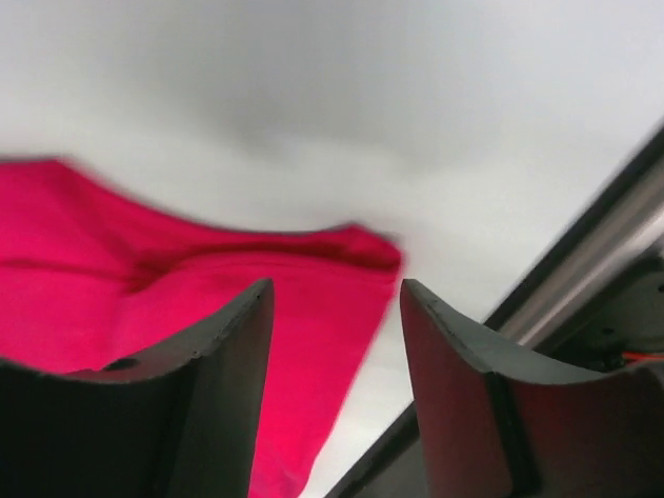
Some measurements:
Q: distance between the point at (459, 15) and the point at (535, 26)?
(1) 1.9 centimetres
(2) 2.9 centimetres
(2) 2.9 centimetres
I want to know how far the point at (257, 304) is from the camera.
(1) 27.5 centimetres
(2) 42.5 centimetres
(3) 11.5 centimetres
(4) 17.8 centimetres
(3) 11.5 centimetres
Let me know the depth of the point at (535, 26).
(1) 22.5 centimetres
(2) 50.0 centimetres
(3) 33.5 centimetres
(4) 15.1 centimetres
(4) 15.1 centimetres
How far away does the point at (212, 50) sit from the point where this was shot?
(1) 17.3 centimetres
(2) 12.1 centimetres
(1) 17.3 centimetres
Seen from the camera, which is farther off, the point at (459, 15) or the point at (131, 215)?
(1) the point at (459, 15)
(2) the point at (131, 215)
(2) the point at (131, 215)
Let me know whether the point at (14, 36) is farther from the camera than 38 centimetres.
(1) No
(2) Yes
(1) No
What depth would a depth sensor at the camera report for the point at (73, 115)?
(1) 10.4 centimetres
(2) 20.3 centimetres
(2) 20.3 centimetres
